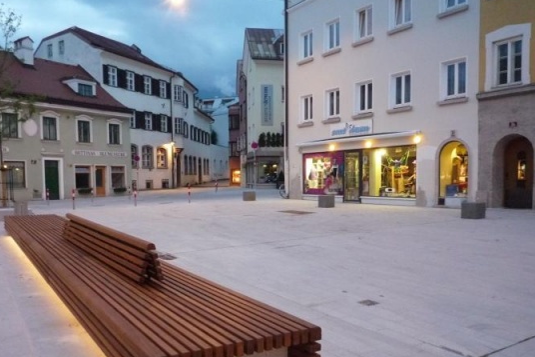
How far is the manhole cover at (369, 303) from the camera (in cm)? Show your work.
Edge pixels: (358, 302), (379, 303)
True size ~ 25.0 cm
Size in pixels = sqrt((379 - 358)**2 + (303 - 302)**2) = 21 px
Focal length ~ 500 px
Depth = focal length * true size / size in pixels = 500 * 25.0 / 21 = 595.2 cm
